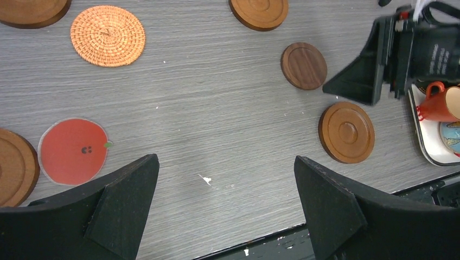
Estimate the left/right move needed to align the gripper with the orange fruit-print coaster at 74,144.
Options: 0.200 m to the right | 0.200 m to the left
0.200 m to the left
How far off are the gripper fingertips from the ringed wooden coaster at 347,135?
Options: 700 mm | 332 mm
332 mm
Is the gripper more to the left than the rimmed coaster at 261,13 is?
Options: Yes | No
Yes
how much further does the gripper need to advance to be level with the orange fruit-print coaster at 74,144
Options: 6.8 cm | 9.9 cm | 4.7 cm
9.9 cm
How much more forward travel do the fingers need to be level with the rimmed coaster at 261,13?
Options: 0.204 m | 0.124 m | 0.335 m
0.335 m
